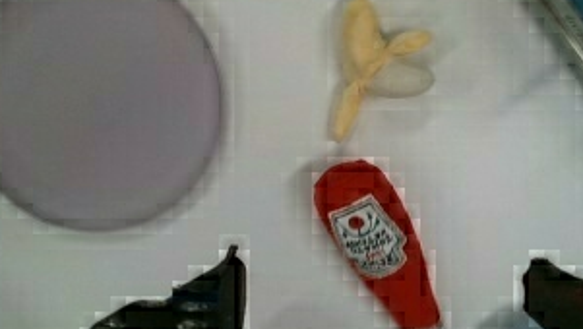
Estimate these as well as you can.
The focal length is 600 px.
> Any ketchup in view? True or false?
true
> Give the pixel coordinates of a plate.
[90, 93]
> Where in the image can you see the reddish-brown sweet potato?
reddish-brown sweet potato not visible
